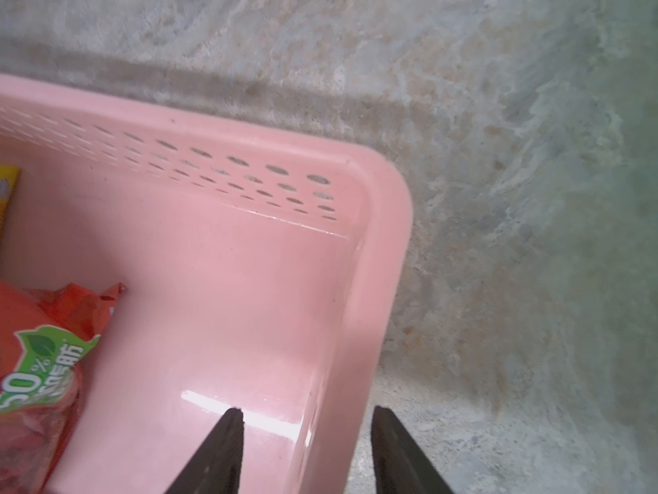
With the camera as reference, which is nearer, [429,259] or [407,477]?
[407,477]

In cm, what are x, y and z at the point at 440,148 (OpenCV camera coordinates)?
(6.0, -5.0, 16.0)

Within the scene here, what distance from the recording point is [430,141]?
0.529 ft

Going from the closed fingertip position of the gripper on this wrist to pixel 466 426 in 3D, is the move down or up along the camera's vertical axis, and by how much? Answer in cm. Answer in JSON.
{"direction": "down", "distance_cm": 3.2}

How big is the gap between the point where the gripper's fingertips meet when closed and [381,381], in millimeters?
70

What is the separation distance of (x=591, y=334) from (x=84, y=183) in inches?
12.03

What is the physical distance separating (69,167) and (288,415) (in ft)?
0.686

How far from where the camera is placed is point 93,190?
175 mm

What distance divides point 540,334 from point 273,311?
139 mm

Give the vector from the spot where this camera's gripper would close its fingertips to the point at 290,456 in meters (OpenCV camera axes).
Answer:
(-0.015, 0.054, 0.056)

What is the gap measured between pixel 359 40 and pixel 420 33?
0.112 ft

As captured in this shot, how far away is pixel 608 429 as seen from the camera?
13.9 centimetres

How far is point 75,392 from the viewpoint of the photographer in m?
0.152

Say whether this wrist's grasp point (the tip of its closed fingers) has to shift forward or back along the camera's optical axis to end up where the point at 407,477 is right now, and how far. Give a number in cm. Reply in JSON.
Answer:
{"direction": "back", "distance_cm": 2.6}

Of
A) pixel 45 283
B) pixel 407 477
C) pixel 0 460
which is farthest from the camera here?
pixel 45 283

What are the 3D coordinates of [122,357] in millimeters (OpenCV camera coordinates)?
(-133, 66, 164)

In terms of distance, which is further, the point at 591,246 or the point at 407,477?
the point at 591,246

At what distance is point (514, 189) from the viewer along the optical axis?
15.4 centimetres

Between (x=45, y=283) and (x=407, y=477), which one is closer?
(x=407, y=477)

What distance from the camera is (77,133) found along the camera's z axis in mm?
128

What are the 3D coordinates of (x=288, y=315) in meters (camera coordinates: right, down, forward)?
(-0.024, 0.037, 0.156)

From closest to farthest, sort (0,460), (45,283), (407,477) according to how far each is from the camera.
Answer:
(407,477), (0,460), (45,283)

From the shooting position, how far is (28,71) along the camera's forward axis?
0.651 feet

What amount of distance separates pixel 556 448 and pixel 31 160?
0.354 m

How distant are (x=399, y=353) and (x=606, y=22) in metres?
0.190

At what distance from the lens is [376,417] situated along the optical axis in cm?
9.2

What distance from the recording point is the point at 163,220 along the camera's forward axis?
16.9cm
